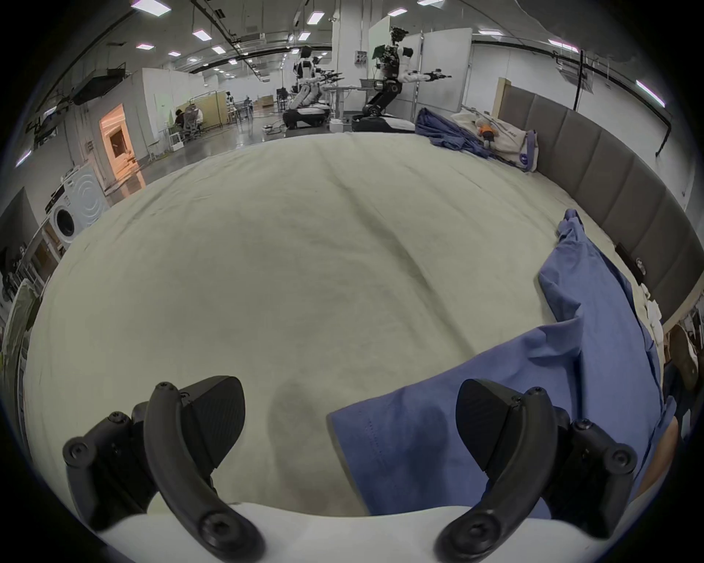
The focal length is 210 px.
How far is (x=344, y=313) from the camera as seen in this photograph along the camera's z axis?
151 millimetres

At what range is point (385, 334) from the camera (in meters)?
0.141

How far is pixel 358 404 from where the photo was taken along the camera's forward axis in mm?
107

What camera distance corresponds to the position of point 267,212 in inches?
9.41

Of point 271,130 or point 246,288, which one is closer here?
point 246,288

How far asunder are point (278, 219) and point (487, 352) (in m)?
0.246

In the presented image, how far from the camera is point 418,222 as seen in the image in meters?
0.231

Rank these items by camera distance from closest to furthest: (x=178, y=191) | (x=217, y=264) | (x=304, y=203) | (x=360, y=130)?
1. (x=217, y=264)
2. (x=304, y=203)
3. (x=178, y=191)
4. (x=360, y=130)

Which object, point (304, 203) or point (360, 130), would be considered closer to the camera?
point (304, 203)

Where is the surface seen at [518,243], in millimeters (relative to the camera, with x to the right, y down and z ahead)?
(226, -53, 221)

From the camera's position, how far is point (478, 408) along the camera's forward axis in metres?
0.066

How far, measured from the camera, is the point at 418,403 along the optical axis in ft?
0.347

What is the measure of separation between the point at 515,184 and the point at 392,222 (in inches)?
17.47

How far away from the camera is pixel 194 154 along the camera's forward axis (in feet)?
8.897

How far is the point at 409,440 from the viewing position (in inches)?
3.58

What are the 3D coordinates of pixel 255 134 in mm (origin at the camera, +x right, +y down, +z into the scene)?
(-1837, -2824, 3035)

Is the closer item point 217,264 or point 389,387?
point 389,387

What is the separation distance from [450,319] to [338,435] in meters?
0.114

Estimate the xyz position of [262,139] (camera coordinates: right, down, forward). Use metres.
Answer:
(-1.467, -2.337, 2.675)

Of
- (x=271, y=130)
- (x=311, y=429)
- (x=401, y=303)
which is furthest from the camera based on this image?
(x=271, y=130)

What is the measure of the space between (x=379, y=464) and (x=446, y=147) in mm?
742

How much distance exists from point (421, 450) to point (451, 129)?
0.852 m

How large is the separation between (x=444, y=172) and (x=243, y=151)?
515mm
